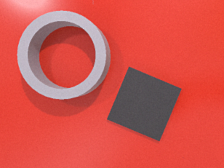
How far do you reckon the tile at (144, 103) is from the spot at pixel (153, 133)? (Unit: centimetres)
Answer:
Approx. 3.8 cm.
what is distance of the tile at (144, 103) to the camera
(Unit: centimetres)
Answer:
Approx. 26.6 cm.
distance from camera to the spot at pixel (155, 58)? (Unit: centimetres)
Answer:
Approx. 26.6 cm.
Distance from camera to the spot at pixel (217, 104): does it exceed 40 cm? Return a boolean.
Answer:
False
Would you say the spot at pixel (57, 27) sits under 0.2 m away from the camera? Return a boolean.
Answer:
False
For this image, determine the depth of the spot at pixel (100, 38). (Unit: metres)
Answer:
Approx. 0.254 m.
